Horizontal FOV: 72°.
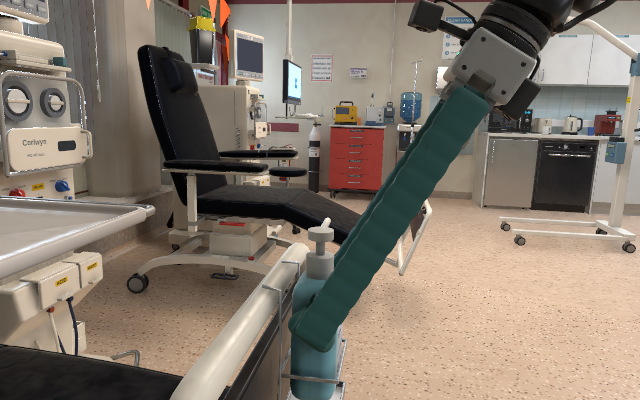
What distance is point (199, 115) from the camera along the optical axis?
9.084ft

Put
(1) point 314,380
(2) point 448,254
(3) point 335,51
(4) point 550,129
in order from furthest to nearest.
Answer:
(3) point 335,51, (4) point 550,129, (2) point 448,254, (1) point 314,380

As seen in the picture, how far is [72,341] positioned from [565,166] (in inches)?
206.85

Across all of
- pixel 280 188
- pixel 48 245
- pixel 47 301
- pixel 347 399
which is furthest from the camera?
pixel 280 188

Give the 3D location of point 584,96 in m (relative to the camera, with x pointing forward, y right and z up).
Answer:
(5.530, 3.297, 1.290)

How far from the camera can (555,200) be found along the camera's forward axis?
17.200 ft

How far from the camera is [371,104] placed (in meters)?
5.956

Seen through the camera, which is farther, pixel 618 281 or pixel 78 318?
pixel 618 281

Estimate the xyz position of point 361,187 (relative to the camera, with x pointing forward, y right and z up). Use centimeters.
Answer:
(559.2, 52.3, 15.8)

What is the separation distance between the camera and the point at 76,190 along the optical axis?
337.8 cm

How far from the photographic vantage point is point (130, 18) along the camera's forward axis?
10.978ft

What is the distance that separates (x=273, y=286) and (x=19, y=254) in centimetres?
28.6

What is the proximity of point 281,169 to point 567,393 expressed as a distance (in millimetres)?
2862

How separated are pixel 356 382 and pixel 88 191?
2737 mm

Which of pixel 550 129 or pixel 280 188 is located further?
pixel 550 129

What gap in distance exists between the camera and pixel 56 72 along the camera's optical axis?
1.353m

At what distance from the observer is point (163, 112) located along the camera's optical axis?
2.358 metres

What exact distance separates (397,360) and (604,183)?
4.443m

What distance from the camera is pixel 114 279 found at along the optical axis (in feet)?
9.112

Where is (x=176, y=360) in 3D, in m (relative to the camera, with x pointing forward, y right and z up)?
(1.890, -0.611, -0.684)

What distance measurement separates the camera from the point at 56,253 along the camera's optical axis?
0.541m

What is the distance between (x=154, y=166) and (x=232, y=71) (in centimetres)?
118.0

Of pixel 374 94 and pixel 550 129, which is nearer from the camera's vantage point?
pixel 550 129
